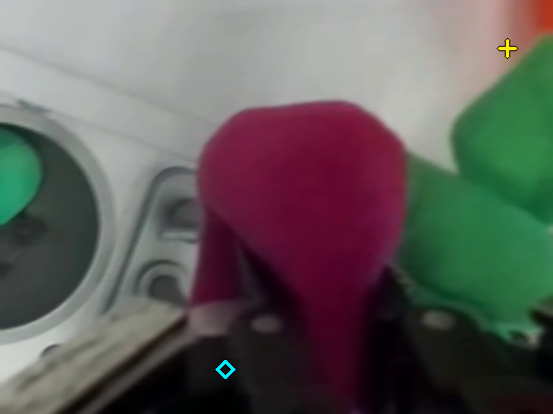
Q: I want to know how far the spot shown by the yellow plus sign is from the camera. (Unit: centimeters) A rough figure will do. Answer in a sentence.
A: The camera is separated from the spot shown by the yellow plus sign by 21 cm.
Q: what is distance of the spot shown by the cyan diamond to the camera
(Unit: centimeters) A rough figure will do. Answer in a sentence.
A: Looking through the camera, the spot shown by the cyan diamond is about 12 cm away.
